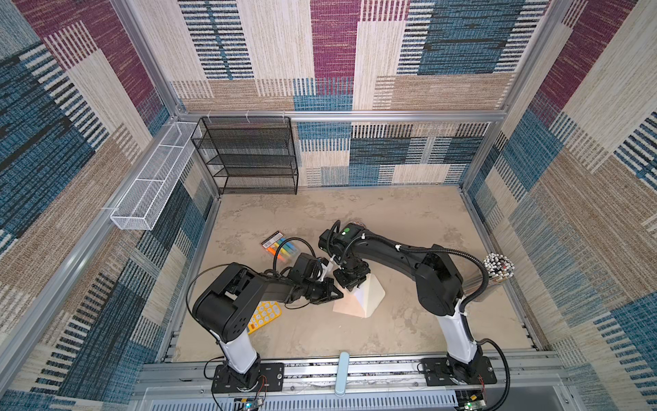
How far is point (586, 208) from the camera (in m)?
0.67
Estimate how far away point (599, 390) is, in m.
0.66
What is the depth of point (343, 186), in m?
1.26
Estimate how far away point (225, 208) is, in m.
1.17
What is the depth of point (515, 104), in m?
0.92
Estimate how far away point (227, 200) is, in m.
1.18
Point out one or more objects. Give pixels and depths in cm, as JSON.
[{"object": "aluminium base rail", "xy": [402, 378], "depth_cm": 74.8}, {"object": "white wire basket", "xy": [139, 208], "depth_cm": 71.1}, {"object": "black mesh shelf rack", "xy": [243, 155], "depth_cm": 111.2}]
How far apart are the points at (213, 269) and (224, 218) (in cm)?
68.8
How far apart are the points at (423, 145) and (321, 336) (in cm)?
84.6
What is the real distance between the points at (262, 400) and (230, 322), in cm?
40.3
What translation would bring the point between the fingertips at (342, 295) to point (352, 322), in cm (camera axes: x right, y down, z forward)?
3.4, 7.3, -4.6
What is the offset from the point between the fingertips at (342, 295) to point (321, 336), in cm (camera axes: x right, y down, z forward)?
-6.9, 10.9, -6.8
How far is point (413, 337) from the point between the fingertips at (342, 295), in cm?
26.0
